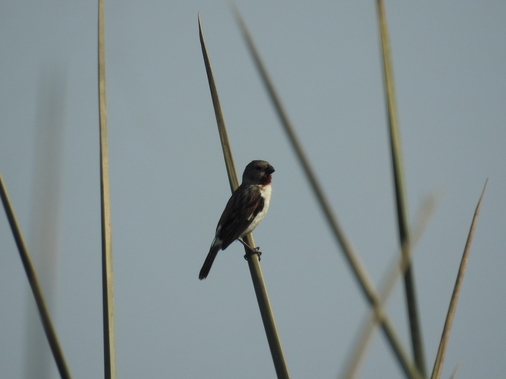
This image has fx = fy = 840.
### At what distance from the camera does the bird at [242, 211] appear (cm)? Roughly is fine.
Depth: 62 cm.

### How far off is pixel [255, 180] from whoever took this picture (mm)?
Roughly 658 mm from the viewpoint.

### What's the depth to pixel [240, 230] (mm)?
The depth is 612 mm.

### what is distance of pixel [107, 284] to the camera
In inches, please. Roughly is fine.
The depth is 13 in.

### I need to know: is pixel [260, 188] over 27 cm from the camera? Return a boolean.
true

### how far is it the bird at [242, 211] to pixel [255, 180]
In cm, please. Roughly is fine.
About 5 cm.

